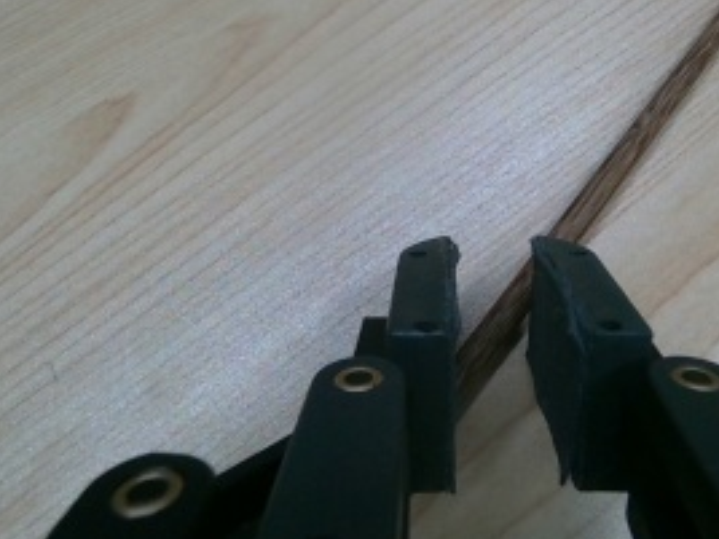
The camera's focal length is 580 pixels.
Question: Range to the chopstick located at (655, 122) in cm? Use a full sentence.
Answer: Along the camera's viewing axis, the chopstick located at (655, 122) is 12.1 centimetres out.

Question: Give the 3D distance separating the spot at (682, 242) and the chopstick located at (655, 122). I need it in cm. Use a full sentence.
Answer: The Euclidean distance from the spot at (682, 242) to the chopstick located at (655, 122) measures 2.9 centimetres.

Question: If I'm looking through this camera, how far away is the spot at (682, 242) in cm? Use a full sentence.
Answer: The depth at the spot at (682, 242) is 11.0 centimetres.

Question: closer one? the spot at (4, 183) / the spot at (71, 475)
Use a full sentence.
Answer: From the camera's viewpoint, the closer of the spot at (4, 183) and the spot at (71, 475) is the spot at (71, 475).

Question: Could you tell me how far apart the spot at (672, 151) and the spot at (20, 534) really are in cm? Use a full sentence.
Answer: The actual distance between the spot at (672, 151) and the spot at (20, 534) is close to 14.4 centimetres.

